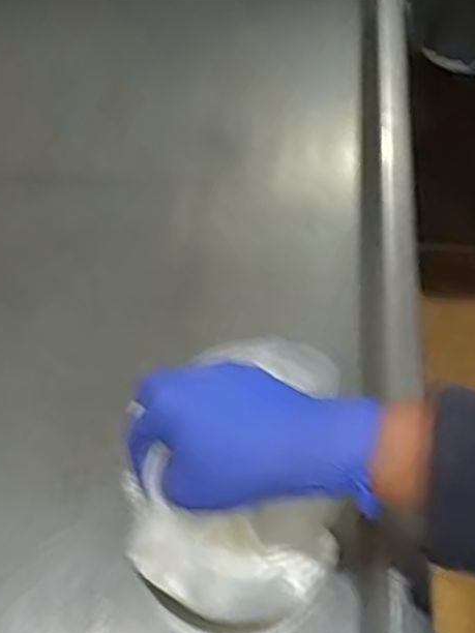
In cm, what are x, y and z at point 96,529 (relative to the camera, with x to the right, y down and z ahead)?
(-8.2, 12.3, 47.9)

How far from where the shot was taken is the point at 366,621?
43.7 centimetres

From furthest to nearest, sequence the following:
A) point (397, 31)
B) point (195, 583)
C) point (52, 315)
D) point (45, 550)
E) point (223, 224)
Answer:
point (397, 31) → point (223, 224) → point (52, 315) → point (45, 550) → point (195, 583)

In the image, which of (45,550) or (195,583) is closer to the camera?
(195,583)

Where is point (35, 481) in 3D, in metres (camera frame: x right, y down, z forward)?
(-0.124, 0.100, 0.502)

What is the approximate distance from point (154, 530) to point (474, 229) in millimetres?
1285

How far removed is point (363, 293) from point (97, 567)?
0.860ft

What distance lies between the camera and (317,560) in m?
0.452

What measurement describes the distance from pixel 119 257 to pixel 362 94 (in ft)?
0.854

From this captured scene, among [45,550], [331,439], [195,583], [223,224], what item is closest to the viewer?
[331,439]

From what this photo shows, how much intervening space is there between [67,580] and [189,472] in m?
0.114

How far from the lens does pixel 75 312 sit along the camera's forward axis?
0.576 m

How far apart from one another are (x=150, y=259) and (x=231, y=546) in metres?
0.243

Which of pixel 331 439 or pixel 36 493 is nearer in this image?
pixel 331 439

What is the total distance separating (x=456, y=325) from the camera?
4.798 feet

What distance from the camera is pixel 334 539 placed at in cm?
45.5

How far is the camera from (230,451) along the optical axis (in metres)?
0.397

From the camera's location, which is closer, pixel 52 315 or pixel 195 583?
pixel 195 583

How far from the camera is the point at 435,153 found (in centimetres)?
152.7

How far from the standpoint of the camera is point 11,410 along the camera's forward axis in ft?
1.740

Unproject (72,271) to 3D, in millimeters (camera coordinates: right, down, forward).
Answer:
(-122, -34, 590)

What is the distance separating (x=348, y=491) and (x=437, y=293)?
1.132 meters

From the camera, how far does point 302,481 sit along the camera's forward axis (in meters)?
0.386
